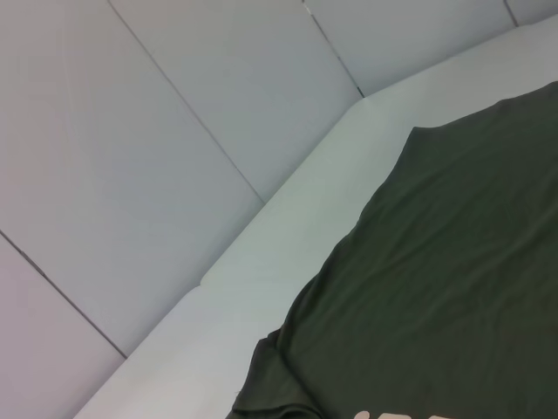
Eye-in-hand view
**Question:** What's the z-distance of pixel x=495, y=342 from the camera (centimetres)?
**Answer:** ~37.6 centimetres

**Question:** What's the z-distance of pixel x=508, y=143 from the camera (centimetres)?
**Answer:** ~59.7 centimetres

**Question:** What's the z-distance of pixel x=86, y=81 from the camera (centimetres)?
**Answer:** ~86.0 centimetres

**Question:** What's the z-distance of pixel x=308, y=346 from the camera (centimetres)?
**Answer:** ~51.9 centimetres

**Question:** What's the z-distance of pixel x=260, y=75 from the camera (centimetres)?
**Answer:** ~106.9 centimetres

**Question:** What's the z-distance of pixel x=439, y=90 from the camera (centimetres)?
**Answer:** ~91.0 centimetres

